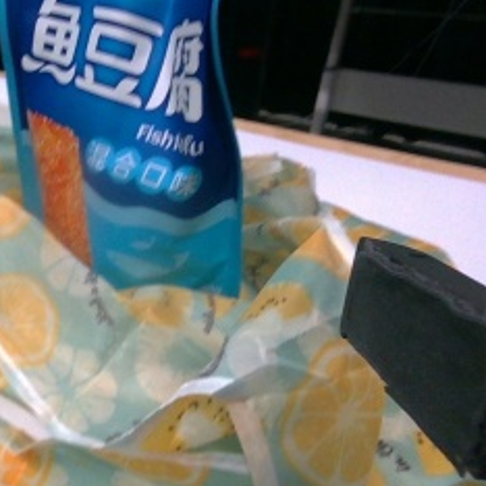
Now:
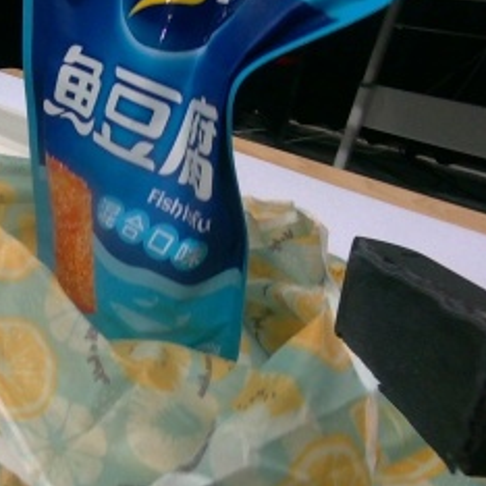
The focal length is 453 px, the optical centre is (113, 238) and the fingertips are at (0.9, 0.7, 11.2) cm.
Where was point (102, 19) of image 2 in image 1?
out of view
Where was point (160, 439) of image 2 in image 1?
[171, 375]
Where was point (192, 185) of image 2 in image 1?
[180, 112]
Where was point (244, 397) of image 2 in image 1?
[254, 308]
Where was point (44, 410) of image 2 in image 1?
[49, 359]
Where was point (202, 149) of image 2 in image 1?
[188, 70]
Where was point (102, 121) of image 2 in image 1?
[84, 64]
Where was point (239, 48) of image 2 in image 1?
out of view
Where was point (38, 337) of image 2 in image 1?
[36, 289]
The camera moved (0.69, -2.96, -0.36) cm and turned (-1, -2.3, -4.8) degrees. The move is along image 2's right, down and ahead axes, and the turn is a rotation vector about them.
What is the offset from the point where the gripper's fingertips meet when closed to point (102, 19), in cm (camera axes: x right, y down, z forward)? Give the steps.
Same point in image 1: out of view, so can't triangulate
Depth ~ 20.6 cm
Right of the camera = (x - centre x) * depth / focal length = (102 - 113) * 20.6 / 453 = -0.5 cm
Down from the camera = (y - centre y) * depth / focal length = (19 - 238) * 20.6 / 453 = -10.0 cm
From the fingertips = (right, down, depth) - fingertips = (-0.5, -10.0, 20.6) - (0.9, 0.7, 11.2) = (-1.4, -10.7, 9.4) cm
Is that point where the fingertips would close? no
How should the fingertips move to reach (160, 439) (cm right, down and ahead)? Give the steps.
Same point in image 1: (171, 375)
Lens distortion: small
With the camera's turn undone = (171, 375) rotated by (1, 2.3, 4.8) degrees = (178, 372)
Shift in y = 372 - 439 = -67 px
Pixels from centre = 372 - 238 = 134 px
Depth = (focal length * move down - pixels from centre * move ahead) / shift = (453 * (-2.96) - 134 * (-0.36)) / (-67) = (-1340.88 - (-48.24)) / (-67) = -1292.64 / (-67) = 19.3 cm
Right of the camera = (x - centre x) * depth / focal length = (160 - 113) * 19.3 / 453 = 2.0 cm
Down from the camera = (y - centre y) * depth / focal length = (439 - 238) * 19.3 / 453 = 8.6 cm
From the fingertips = (right, down, depth) - fingertips = (2.0, 8.6, 19.3) - (0.9, 0.7, 11.2) = (1.1, 7.9, 8.1) cm
Is that point where the fingertips would close? no
